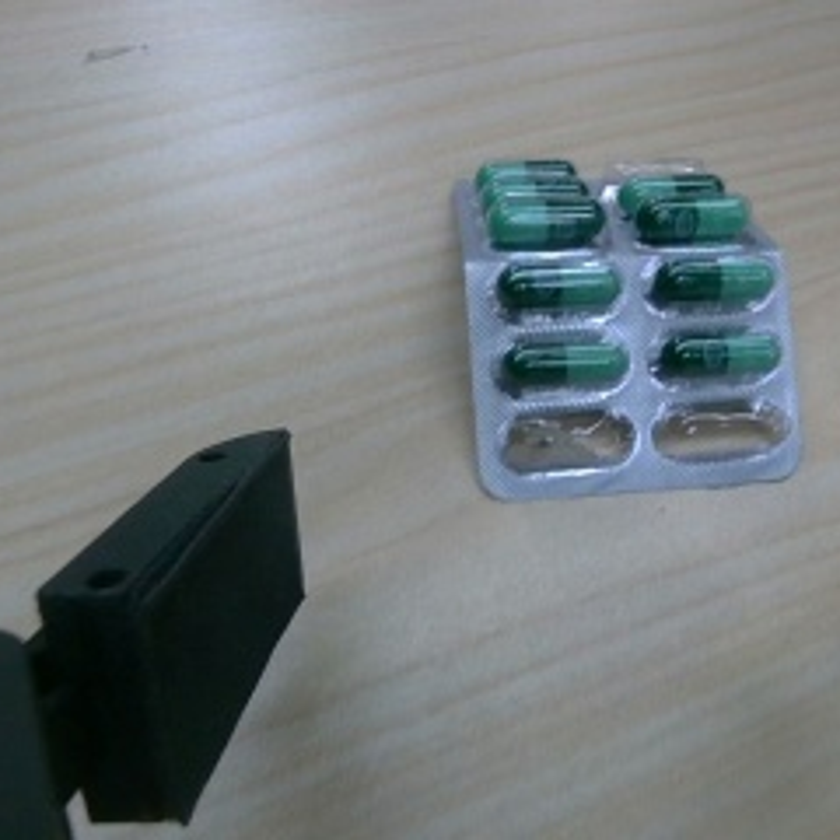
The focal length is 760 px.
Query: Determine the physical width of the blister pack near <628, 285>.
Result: 5.6 centimeters.
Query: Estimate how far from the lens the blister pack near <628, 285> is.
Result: 13.2 centimeters.
